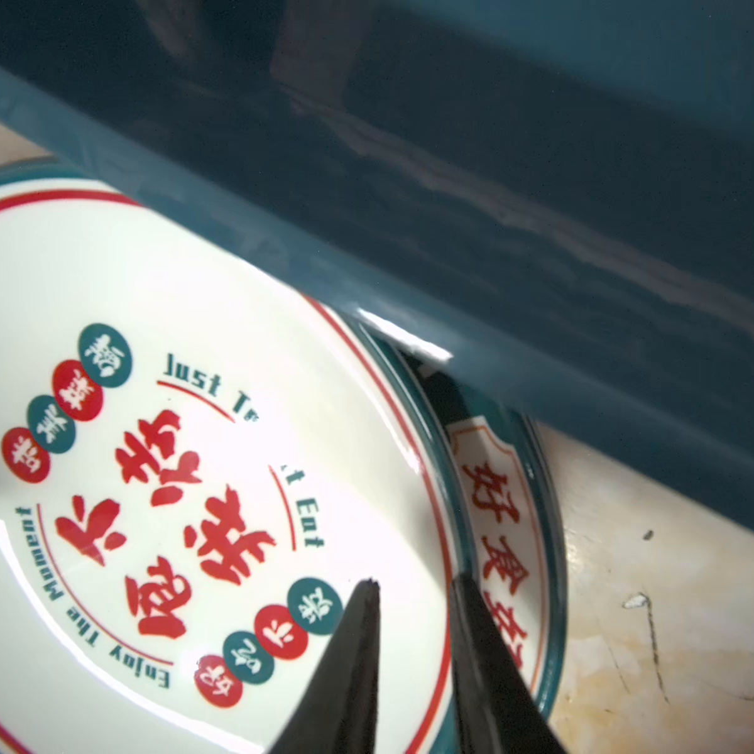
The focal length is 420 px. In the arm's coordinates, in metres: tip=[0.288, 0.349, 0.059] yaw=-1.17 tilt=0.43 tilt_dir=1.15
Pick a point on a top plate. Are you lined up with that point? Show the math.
Top plate: pixel (120, 457)
Where the gripper would land: (419, 574)
Gap right in the picture ≈ -0.098 m
Gap up in the picture ≈ 0.015 m
Picture right, in the arm's axes = (cos(yaw), sin(yaw)) = (cos(-1.17), sin(-1.17)) = (0.390, -0.921)
Picture up, in the arm's axes = (-sin(yaw), cos(yaw)) = (0.921, 0.390)
Move = gap right * picture right + gap up * picture up = -0.098 * (0.390, -0.921) + 0.015 * (0.921, 0.390) = (-0.024, 0.096) m
Target = tip + move = (0.288, 0.349) + (-0.024, 0.096) = (0.264, 0.445) m
Distance to move = sqrt((-0.024)^2 + 0.096^2) = 0.099 m
Lined up (within 0.02 m)? 0.099 >= 0.02, so no
